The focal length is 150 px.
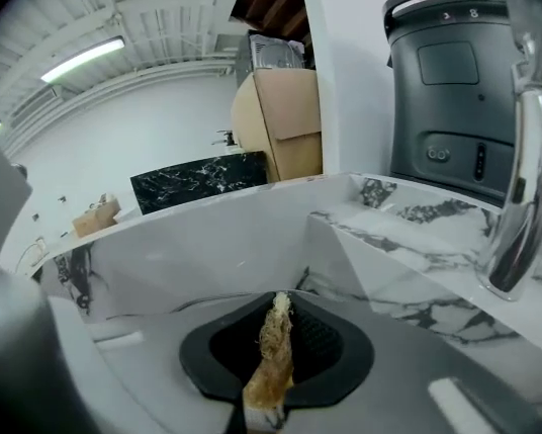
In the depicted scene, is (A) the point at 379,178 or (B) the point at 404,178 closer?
(A) the point at 379,178

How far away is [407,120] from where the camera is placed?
0.313 meters

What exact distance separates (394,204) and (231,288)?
0.225m

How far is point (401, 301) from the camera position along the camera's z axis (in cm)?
9.0

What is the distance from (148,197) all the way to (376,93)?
3.306ft

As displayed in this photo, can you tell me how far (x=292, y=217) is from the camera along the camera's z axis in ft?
0.596

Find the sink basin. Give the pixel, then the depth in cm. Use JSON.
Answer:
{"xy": [214, 252], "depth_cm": 15.3}

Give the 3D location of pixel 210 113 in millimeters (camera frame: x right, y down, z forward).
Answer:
(-995, -1667, 2151)

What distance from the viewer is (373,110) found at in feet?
1.601

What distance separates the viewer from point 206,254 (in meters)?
0.150

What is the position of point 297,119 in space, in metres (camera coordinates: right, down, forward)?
(0.093, -0.357, 0.502)

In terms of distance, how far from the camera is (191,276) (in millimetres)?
149

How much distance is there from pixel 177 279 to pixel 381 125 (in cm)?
85.7

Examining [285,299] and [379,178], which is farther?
[379,178]

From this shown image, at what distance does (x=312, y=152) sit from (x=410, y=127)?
0.362 m

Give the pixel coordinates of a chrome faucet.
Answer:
(527, 191)

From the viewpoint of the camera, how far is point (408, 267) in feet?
0.274

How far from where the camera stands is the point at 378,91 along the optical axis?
467 mm

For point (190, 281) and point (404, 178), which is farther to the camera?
point (404, 178)
